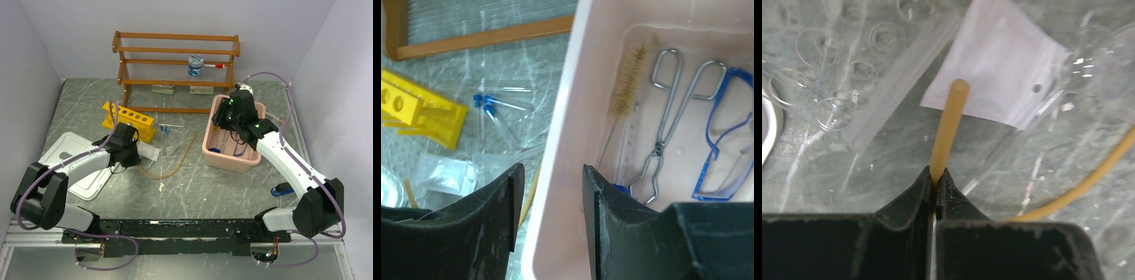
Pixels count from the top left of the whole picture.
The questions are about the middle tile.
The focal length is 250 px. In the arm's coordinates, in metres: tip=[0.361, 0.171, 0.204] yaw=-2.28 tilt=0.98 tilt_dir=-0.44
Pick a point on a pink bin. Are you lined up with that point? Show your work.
Pink bin: pixel (567, 105)
Where the gripper would land if lowered vertically: (610, 161)
Error right in the image ≈ -0.008 m
Error up in the image ≈ 0.048 m
Image right, in the arm's axes = (cos(yaw), sin(yaw)) = (cos(-2.28), sin(-2.28)) = (-0.651, -0.759)
Image up, in the arm's axes = (-sin(yaw), cos(yaw)) = (0.759, -0.651)
Move = error right × image right + error up × image up = -0.008 × (-0.651, -0.759) + 0.048 × (0.759, -0.651) = (0.042, -0.025) m
Goal = tip + move = (0.361, 0.171) + (0.042, -0.025) = (0.403, 0.146) m
Length of the move = √(0.042² + (-0.025)²) = 0.049 m
Lined up (within 0.02 m)? 0.049 ≥ 0.02, so no
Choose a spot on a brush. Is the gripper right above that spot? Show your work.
Brush: pixel (628, 81)
Where the gripper would land if lowered vertically: (610, 161)
Error right in the image ≈ 0.027 m
Error up in the image ≈ 0.090 m
Image right, in the arm's axes = (cos(yaw), sin(yaw)) = (cos(-2.28), sin(-2.28)) = (-0.651, -0.759)
Image up, in the arm's axes = (-sin(yaw), cos(yaw)) = (0.759, -0.651)
Move = error right × image right + error up × image up = 0.027 × (-0.651, -0.759) + 0.090 × (0.759, -0.651) = (0.051, -0.079) m
Goal = tip + move = (0.361, 0.171) + (0.051, -0.079) = (0.412, 0.092) m
Length of the move = √(0.051² + (-0.079)²) = 0.094 m
Lined up (within 0.02 m)? 0.094 ≥ 0.02, so no
